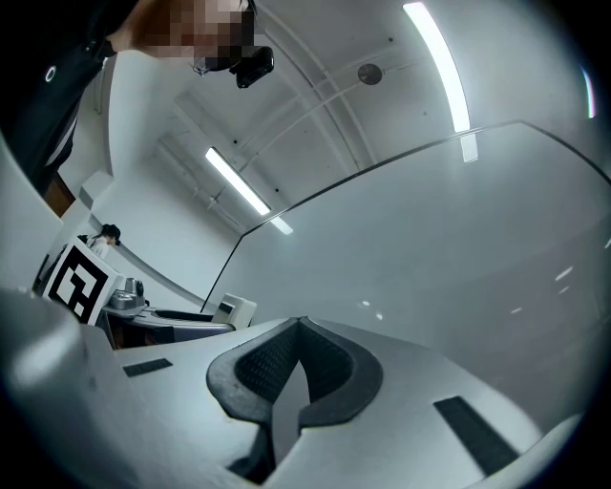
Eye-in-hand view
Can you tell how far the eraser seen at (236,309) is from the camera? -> 136 mm
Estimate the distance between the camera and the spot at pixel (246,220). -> 3050 mm
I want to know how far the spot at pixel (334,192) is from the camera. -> 404 mm
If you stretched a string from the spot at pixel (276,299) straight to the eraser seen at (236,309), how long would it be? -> 137 mm
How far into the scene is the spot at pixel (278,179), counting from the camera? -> 2323 mm
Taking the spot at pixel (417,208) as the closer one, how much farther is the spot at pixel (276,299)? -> 75 mm
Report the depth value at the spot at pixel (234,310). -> 135 mm
